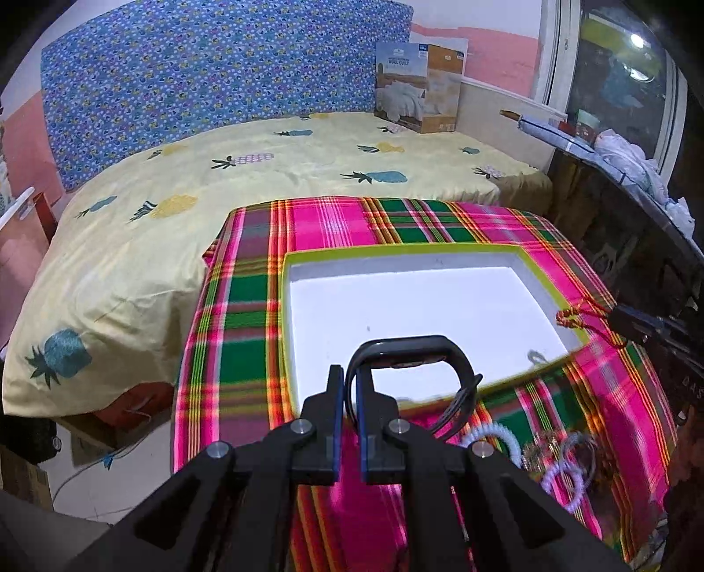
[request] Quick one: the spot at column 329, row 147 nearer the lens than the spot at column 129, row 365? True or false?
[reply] false
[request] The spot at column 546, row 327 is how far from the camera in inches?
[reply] approx. 9.4 inches
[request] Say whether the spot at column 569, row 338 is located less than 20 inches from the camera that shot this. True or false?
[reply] true
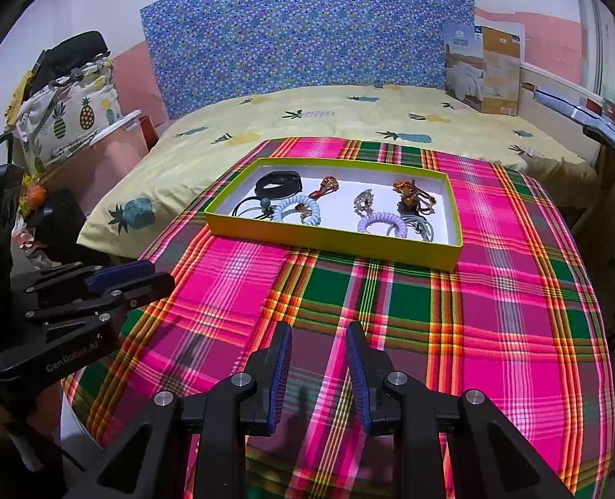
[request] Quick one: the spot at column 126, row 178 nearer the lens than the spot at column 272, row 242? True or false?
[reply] false
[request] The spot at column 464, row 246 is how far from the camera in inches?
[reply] approx. 9.8 inches
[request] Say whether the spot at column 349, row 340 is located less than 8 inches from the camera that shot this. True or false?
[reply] true
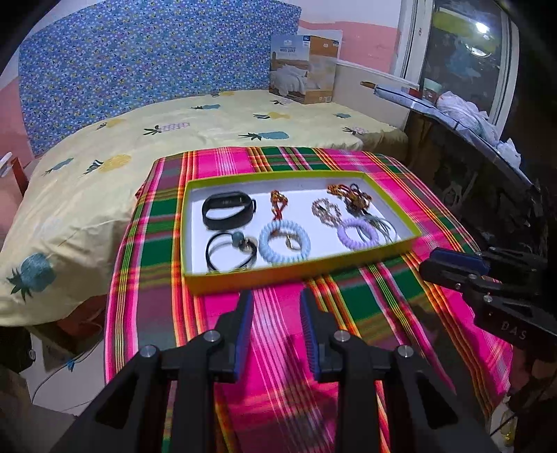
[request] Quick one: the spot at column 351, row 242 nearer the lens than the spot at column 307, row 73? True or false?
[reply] true
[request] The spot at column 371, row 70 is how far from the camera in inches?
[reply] approx. 39.0 inches
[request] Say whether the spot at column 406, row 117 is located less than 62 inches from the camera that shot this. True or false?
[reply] true
